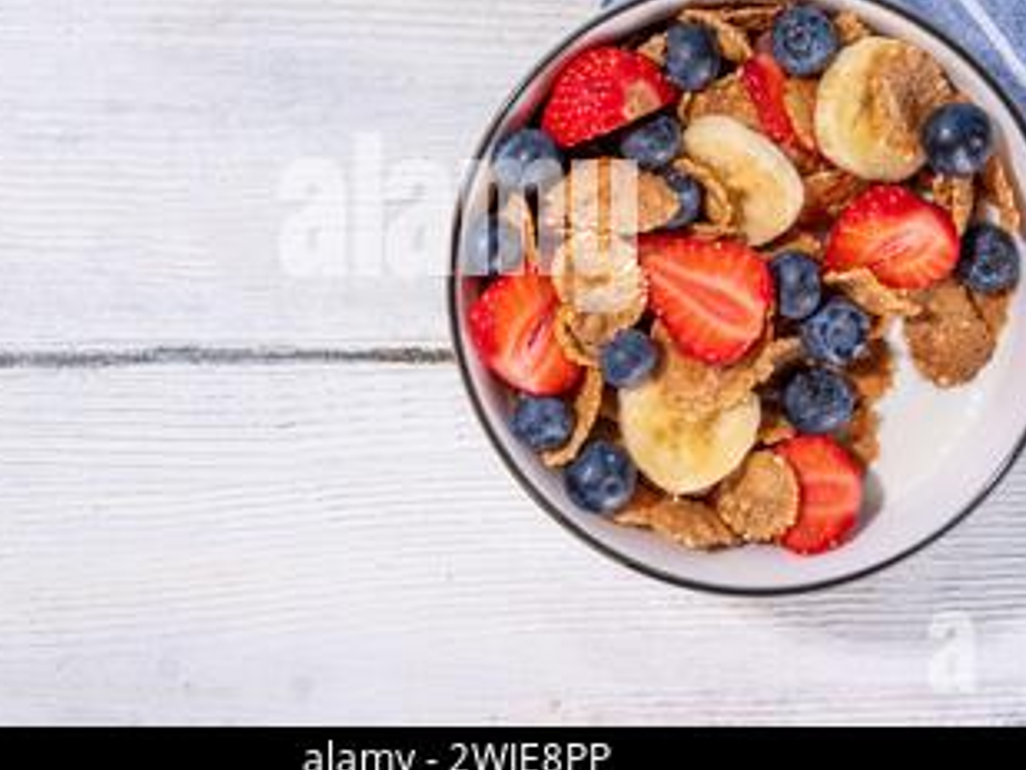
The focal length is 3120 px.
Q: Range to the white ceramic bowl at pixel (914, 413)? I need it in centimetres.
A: 76.5 cm.
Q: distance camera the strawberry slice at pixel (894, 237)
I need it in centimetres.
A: 72.9 cm.
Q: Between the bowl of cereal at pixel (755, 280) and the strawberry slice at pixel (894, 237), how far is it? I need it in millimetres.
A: 35 mm.
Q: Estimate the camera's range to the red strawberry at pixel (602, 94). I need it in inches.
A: 28.6 in.
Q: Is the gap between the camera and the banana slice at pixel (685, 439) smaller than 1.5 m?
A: Yes.
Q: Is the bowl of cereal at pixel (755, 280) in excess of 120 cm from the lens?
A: No.
